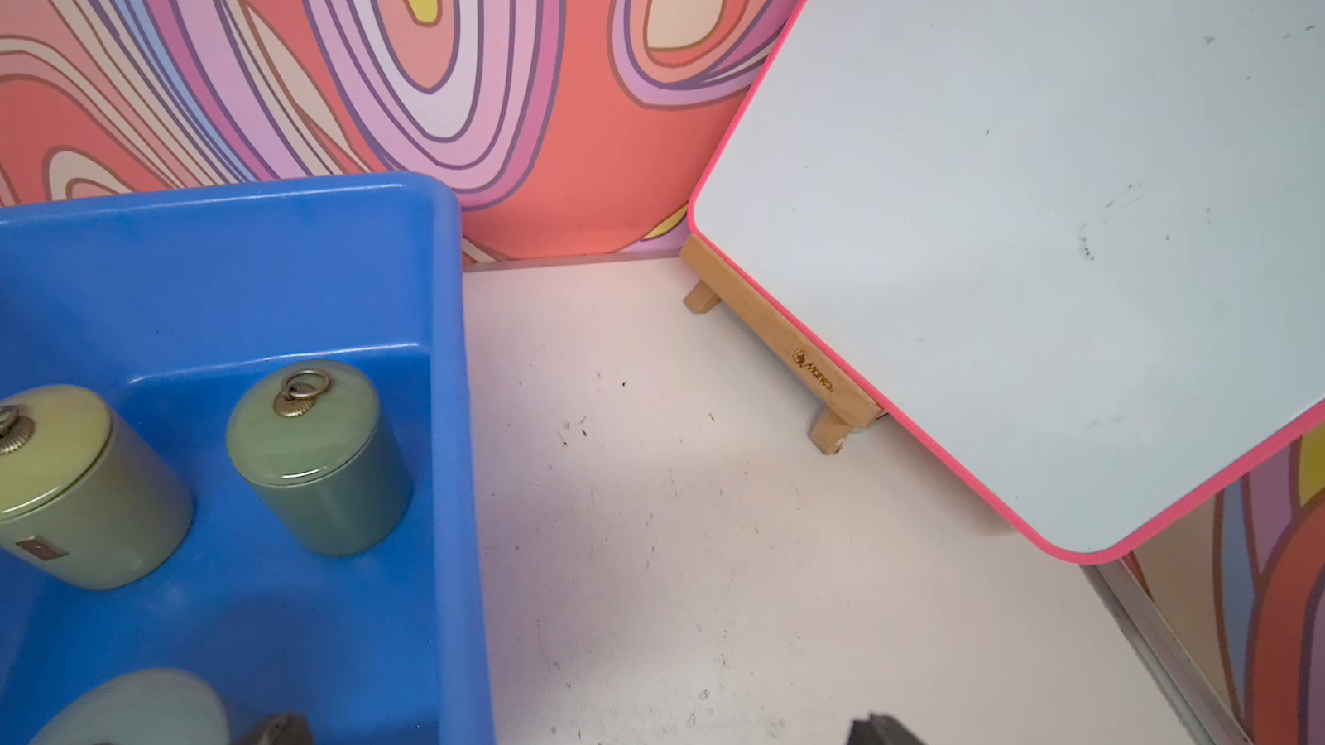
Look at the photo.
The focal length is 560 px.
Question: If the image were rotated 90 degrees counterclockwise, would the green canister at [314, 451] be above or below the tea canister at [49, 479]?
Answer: above

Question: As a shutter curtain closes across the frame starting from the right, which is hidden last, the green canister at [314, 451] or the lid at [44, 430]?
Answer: the lid

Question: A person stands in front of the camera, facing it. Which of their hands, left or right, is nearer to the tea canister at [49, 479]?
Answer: right

